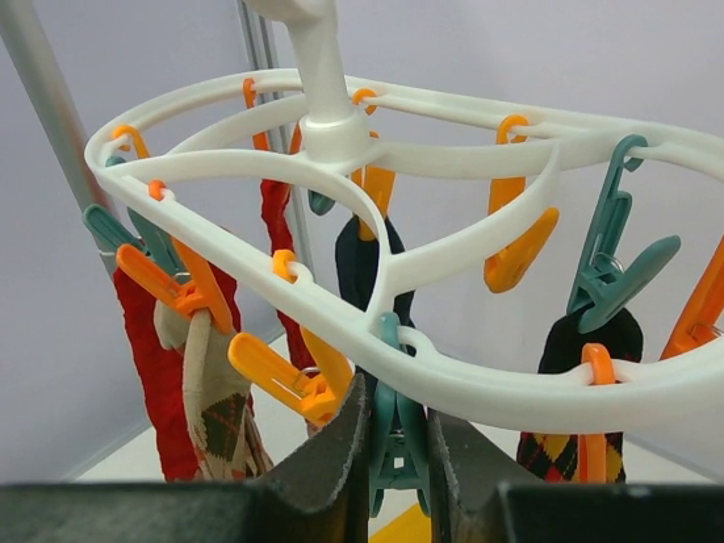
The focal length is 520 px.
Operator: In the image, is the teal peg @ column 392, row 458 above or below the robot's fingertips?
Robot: Below.
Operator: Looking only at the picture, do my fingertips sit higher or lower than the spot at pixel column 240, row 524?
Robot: Higher.
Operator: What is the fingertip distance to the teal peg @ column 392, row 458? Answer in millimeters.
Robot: 24 millimeters.
